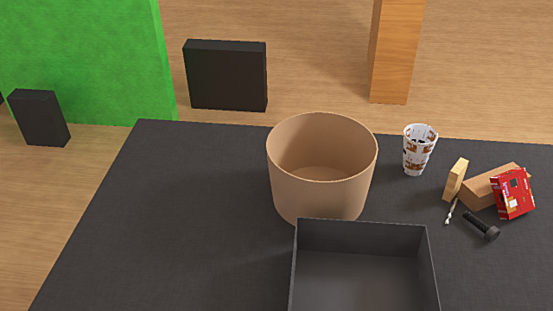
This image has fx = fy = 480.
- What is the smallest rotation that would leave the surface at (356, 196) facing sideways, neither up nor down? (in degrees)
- roughly 5°
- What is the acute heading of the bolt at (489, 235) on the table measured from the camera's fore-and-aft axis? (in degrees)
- roughly 33°
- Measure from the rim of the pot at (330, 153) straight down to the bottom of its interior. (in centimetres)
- roughly 13.9 cm
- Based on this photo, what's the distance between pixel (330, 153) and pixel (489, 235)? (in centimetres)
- roughly 35.2 cm
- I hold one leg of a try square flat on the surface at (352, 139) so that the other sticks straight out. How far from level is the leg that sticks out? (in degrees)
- roughly 4°
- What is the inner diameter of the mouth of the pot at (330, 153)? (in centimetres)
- roughly 20.6 cm
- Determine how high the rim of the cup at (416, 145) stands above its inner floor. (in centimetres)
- roughly 9.3 cm
